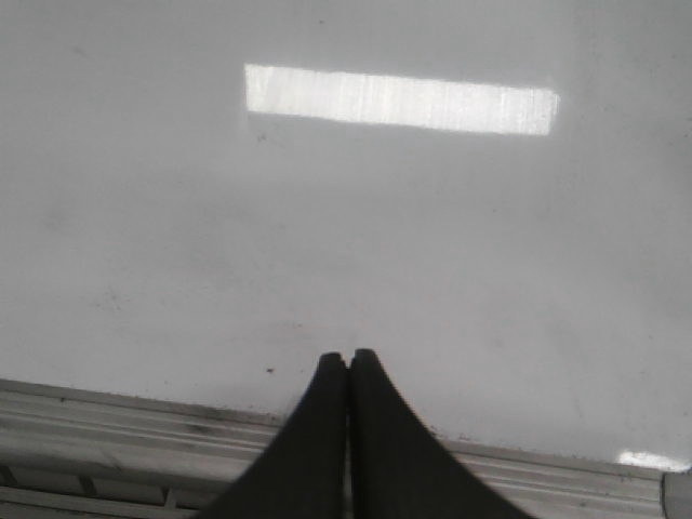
Point (621, 40) is less than 300 mm from camera, true?
1) Yes 2) No
1
How far off is point (410, 380) from whoever took this picture?
1) 90 mm 2) 147 mm
2
How far does the camera sit from point (234, 187)?
1) 75 mm 2) 316 mm 3) 154 mm 4) 649 mm
3
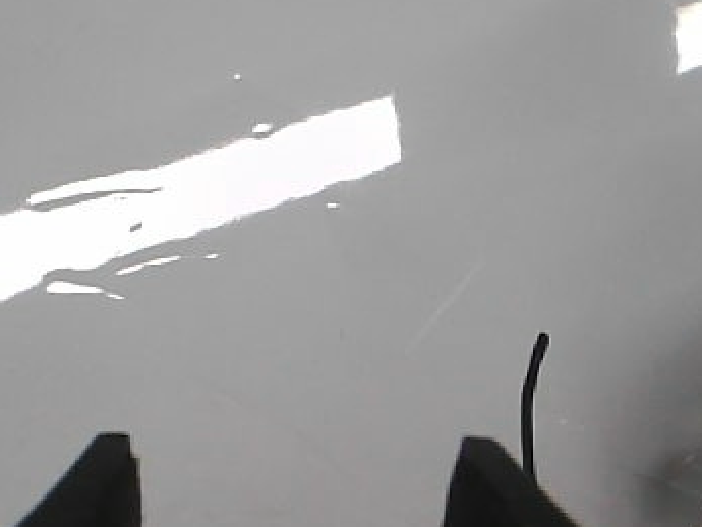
Point (450, 412) is less than 200 mm from camera, true?
1) No 2) Yes
1
How far off is point (424, 43) from whoever took this picture?
1) 679 mm 2) 312 mm 3) 460 mm
2
How far does the camera sit from point (603, 322)?
1) 76 mm 2) 576 mm 3) 294 mm 4) 150 mm
3
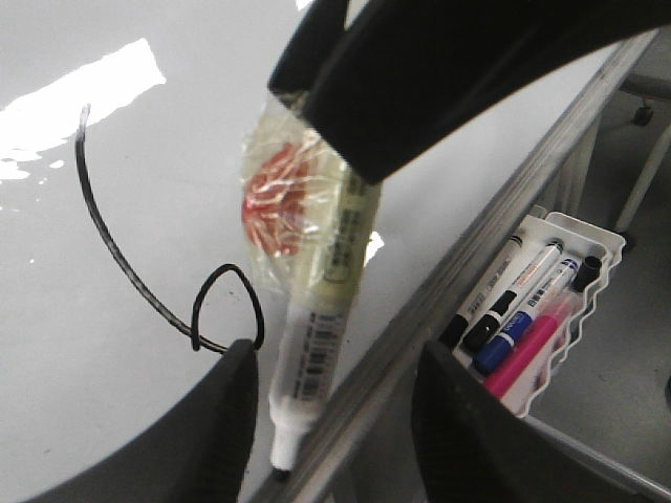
Point (554, 46) is less than 200 mm from camera, true?
1) No 2) Yes
2
How far off is point (129, 172) from whoever took this picture?
1) 391 mm 2) 198 mm
2
How far does the camera sit from point (642, 456)?
1) 1102 mm 2) 1910 mm 3) 636 mm 4) 3310 mm
1
